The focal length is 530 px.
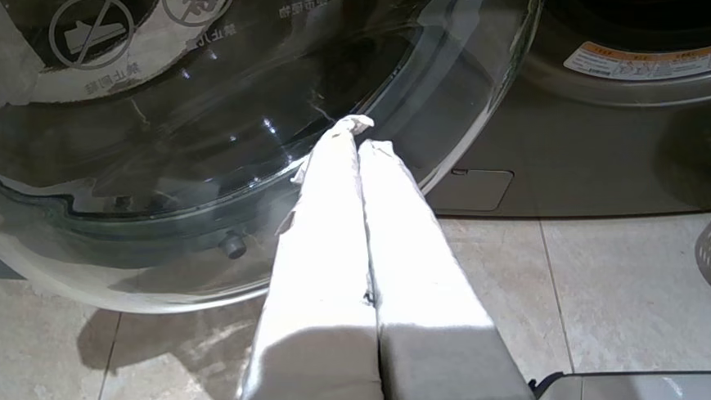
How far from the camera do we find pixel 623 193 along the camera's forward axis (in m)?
0.857

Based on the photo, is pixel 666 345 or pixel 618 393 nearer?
pixel 618 393

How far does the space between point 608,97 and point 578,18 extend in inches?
4.38

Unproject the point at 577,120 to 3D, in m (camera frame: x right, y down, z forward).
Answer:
(0.282, -0.103, 0.707)

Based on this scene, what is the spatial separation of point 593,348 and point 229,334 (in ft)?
1.728

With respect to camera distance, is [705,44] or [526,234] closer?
[705,44]

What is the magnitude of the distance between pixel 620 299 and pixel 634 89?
1.112ft

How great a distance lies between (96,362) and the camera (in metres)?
0.740

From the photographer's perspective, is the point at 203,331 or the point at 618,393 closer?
the point at 618,393

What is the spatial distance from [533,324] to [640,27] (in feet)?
1.408

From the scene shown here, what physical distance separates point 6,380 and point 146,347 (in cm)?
19.6

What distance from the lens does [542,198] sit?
85.5 centimetres

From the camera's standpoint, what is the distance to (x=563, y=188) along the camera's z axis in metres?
0.832

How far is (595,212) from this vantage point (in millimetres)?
899

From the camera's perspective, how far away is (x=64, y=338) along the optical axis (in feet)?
2.476

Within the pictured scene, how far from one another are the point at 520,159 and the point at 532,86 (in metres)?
0.142

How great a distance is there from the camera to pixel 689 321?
2.758 ft

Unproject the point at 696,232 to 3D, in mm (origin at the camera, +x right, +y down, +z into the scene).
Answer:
(556, 52, 926)

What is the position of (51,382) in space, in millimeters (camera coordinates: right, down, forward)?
(-427, 257, 722)

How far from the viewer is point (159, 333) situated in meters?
0.769

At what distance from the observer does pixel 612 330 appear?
82.4 centimetres
